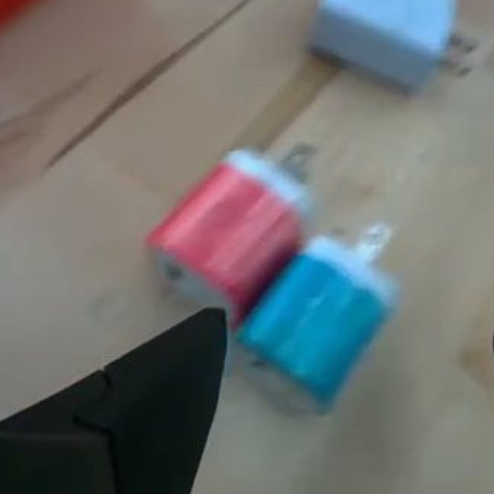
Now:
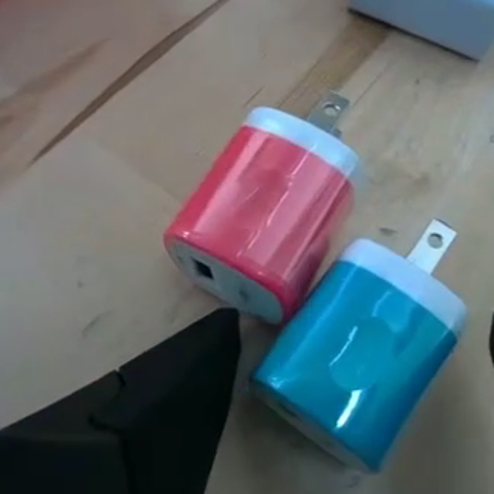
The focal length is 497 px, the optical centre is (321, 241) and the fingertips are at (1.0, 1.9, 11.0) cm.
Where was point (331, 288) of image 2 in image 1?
[293, 275]
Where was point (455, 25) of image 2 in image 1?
[393, 66]
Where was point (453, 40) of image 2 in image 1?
[394, 75]
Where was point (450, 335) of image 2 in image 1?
[384, 308]
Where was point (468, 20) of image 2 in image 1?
[403, 63]
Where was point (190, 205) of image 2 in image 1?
[170, 221]
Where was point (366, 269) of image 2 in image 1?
[319, 260]
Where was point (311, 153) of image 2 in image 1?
[272, 193]
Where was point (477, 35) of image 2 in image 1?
[412, 74]
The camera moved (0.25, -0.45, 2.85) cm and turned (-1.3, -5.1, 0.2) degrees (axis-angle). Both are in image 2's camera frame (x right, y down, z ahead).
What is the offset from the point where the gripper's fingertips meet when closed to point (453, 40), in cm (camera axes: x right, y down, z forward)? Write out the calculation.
In image 1: (394, 75)
Lens distortion: small
Corrected for the turn = (394, 75) rotated by (1.3, 5.1, -0.2) degrees = (440, 59)
Shift in y = 59 - 40 = 19 px
Pixels from centre = 59 - 241 = -182 px
Depth = (focal length * move down - pixels from centre * move ahead) / shift = (497 * (-0.45) - (-182) * 2.85) / 19 = (-223.65 - (-518.7)) / 19 = 295.05 / 19 = 15.5 cm
Right of the camera = (x - centre x) * depth / focal length = (453 - 321) * 15.5 / 497 = 4.1 cm
Down from the camera = (y - centre y) * depth / focal length = (40 - 241) * 15.5 / 497 = -6.3 cm
Offset = (right, down, depth) - fingertips = (4.1, -6.3, 15.5) - (1.0, 1.9, 11.0) = (3.1, -8.2, 4.5) cm
Between the fingers? no
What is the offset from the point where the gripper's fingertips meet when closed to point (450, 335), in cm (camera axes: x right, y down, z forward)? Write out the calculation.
In image 1: (384, 308)
Lens distortion: small
Corrected for the turn = (384, 308) rotated by (1.3, 5.1, -0.2) degrees = (430, 297)
Shift in y = 297 - 335 = -38 px
Pixels from centre = 297 - 241 = 56 px
Depth = (focal length * move down - pixels from centre * move ahead) / shift = (497 * (-0.45) - 56 * 2.85) / (-38) = (-223.65 - 159.6) / (-38) = -383.25 / (-38) = 10.1 cm
Right of the camera = (x - centre x) * depth / focal length = (450 - 321) * 10.1 / 497 = 2.6 cm
Down from the camera = (y - centre y) * depth / focal length = (335 - 241) * 10.1 / 497 = 1.9 cm
Offset = (right, down, depth) - fingertips = (2.6, 1.9, 10.1) - (1.0, 1.9, 11.0) = (1.6, 0.0, -0.9) cm
Between the fingers? yes
